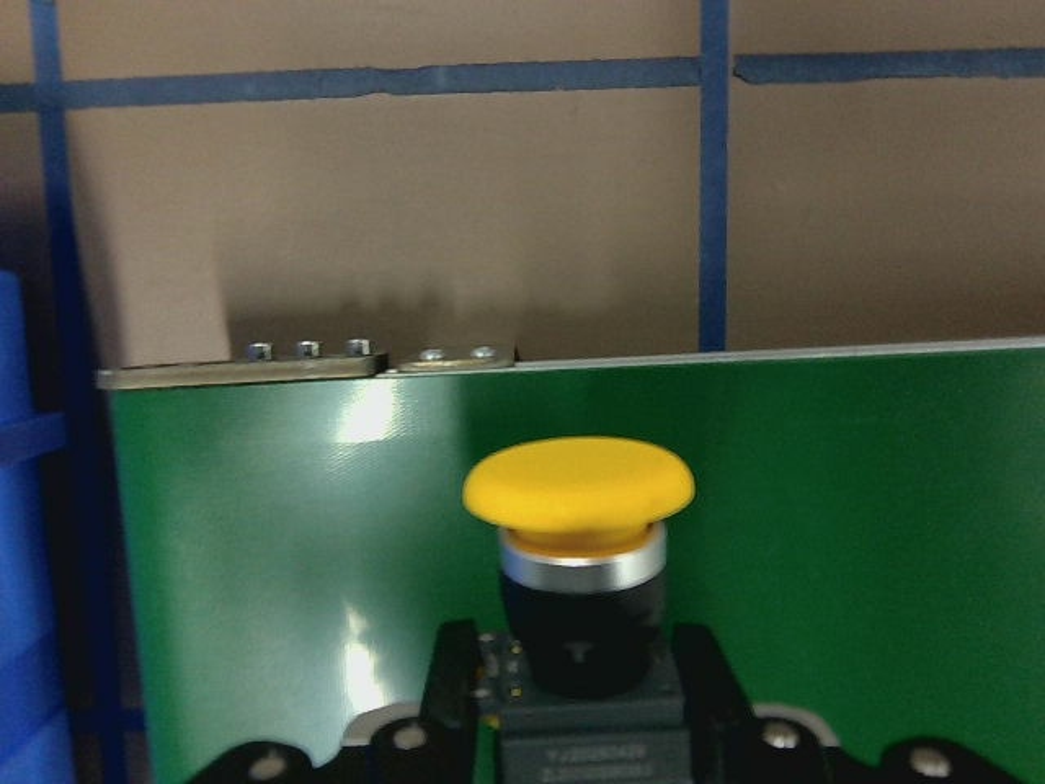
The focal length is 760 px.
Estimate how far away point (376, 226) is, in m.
0.278
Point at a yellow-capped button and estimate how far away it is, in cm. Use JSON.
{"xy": [572, 497], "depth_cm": 13.7}
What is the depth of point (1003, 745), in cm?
23.0
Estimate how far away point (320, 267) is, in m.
0.280
